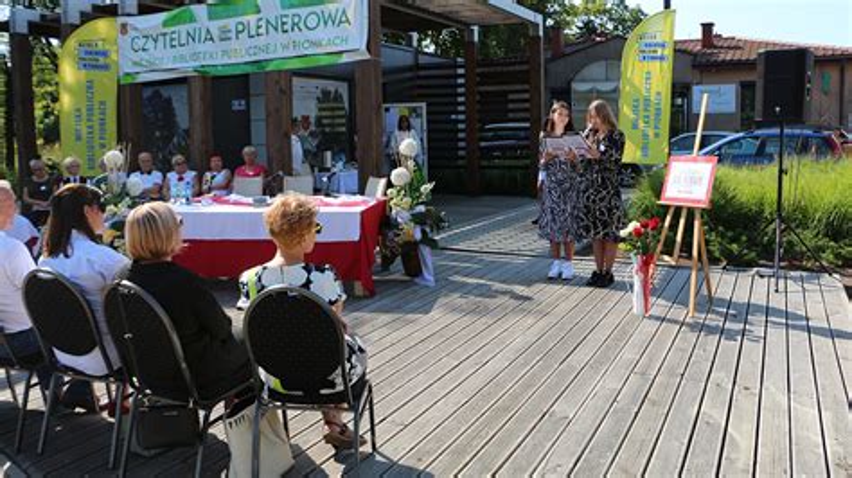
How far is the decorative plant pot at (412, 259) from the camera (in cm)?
708.2
